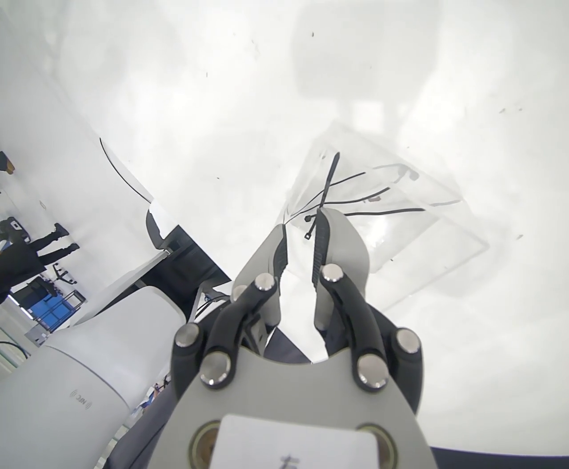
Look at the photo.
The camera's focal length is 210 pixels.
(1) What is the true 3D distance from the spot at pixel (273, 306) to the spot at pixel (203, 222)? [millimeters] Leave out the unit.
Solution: 168
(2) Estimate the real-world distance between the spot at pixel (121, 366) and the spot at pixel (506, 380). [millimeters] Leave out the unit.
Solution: 576
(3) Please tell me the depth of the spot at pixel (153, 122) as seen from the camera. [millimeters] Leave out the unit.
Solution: 173
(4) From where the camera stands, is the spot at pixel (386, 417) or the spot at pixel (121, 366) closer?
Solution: spot at pixel (386, 417)
